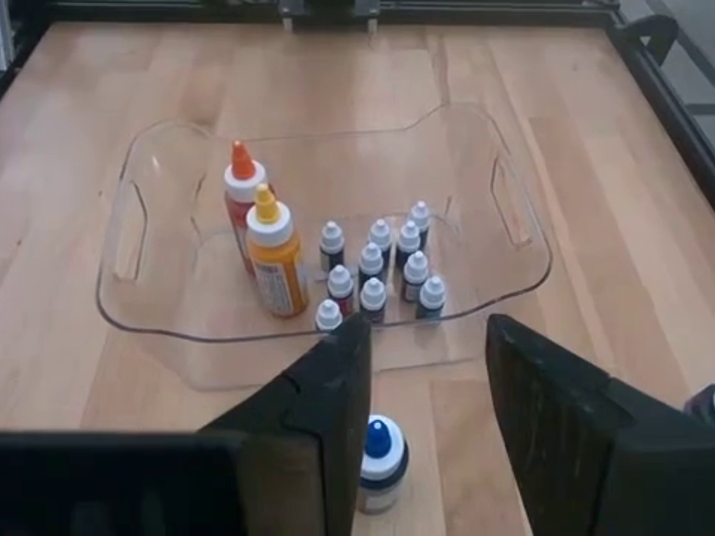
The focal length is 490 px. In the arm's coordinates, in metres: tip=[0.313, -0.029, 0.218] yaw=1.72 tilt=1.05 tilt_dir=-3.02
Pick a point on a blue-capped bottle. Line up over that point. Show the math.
Blue-capped bottle: pixel (380, 450)
Where the gripper would land: below the picture
Gap right in the picture ≈ -0.005 m
Gap up in the picture ≈ 0.025 m
Picture right, in the arm's axes = (cos(yaw), sin(yaw)) = (cos(1.72), sin(1.72)) = (-0.149, 0.989)
Picture up, in the arm's axes = (-sin(yaw), cos(yaw)) = (-0.989, -0.149)
Move = gap right × picture right + gap up × picture up = -0.005 × (-0.149, 0.989) + 0.025 × (-0.989, -0.149) = (-0.024, -0.009) m
New position = tip + move = (0.313, -0.029) + (-0.024, -0.009) = (0.289, -0.038) m
Length of the move = √((-0.024)² + (-0.009)²) = 0.026 m
Lined up already (within 0.02 m)? 0.026 ≥ 0.02, so no
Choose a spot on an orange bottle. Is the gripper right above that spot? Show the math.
Orange bottle: pixel (273, 261)
Where the gripper would land: below the picture
Gap right in the picture ≈ -0.074 m
Gap up in the picture ≈ 0.149 m
Picture right, in the arm's axes = (cos(yaw), sin(yaw)) = (cos(1.72), sin(1.72)) = (-0.149, 0.989)
Picture up, in the arm's axes = (-sin(yaw), cos(yaw)) = (-0.989, -0.149)
Move = gap right × picture right + gap up × picture up = -0.074 × (-0.149, 0.989) + 0.149 × (-0.989, -0.149) = (-0.136, -0.095) m
New position = tip + move = (0.313, -0.029) + (-0.136, -0.095) = (0.177, -0.124) m
Length of the move = √((-0.136)² + (-0.095)²) = 0.166 m
Lined up (within 0.02 m)? 0.166 ≥ 0.02, so no
